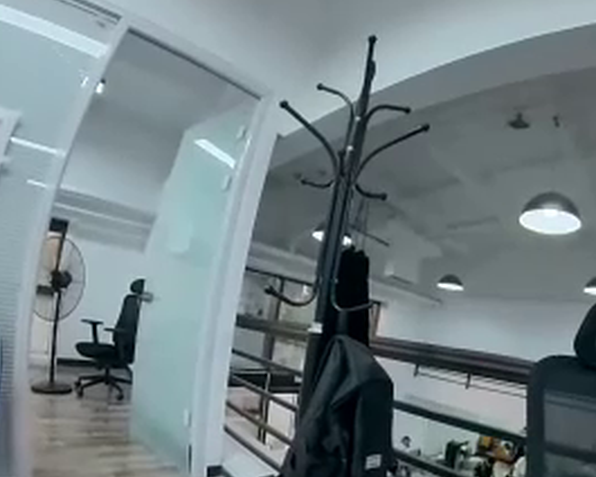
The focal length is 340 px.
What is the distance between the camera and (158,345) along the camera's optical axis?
2271 mm

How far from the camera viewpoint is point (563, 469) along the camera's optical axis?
39.6cm

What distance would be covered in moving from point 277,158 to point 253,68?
0.622 metres

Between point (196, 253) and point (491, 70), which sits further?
point (196, 253)

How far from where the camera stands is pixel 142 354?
95.32 inches

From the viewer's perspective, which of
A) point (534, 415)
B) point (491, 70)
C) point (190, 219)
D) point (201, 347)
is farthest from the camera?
point (190, 219)

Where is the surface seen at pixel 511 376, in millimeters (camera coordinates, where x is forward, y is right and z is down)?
(744, 571, 364)

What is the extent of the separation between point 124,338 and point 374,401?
11.477 feet

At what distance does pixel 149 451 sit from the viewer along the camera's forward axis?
209.0cm

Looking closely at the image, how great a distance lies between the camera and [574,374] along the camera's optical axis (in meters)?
0.485

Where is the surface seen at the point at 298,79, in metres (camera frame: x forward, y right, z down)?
(2.353, -0.041, -1.048)

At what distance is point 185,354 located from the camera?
6.567 ft

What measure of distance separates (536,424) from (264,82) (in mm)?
2306

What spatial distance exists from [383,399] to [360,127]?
68.5 centimetres

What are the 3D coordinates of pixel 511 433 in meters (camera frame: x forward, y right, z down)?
(0.702, 0.570, 0.530)

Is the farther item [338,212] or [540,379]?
[338,212]

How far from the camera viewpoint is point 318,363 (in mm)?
750

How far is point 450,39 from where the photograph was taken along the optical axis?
1.371 meters

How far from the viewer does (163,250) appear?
254.5 cm

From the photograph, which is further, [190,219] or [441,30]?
[190,219]

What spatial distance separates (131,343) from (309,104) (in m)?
2.881

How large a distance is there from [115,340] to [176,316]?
1.778 metres

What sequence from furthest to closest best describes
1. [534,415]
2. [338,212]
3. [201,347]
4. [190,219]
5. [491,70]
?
1. [190,219]
2. [201,347]
3. [491,70]
4. [338,212]
5. [534,415]
